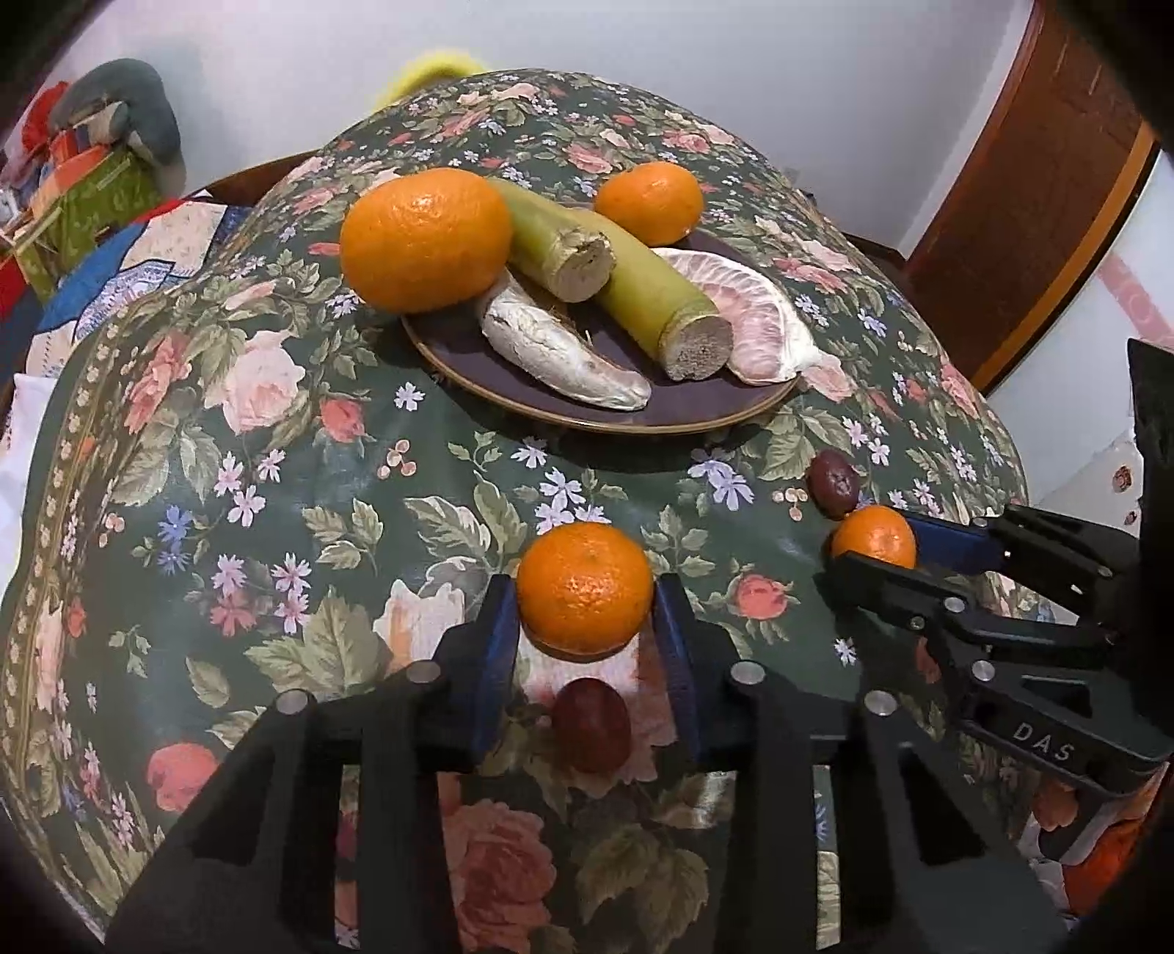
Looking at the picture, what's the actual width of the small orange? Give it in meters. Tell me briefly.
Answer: About 0.035 metres.
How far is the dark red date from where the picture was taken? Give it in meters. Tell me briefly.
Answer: Close to 0.097 metres.
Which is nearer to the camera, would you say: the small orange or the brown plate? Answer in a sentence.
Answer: The small orange sits closer.
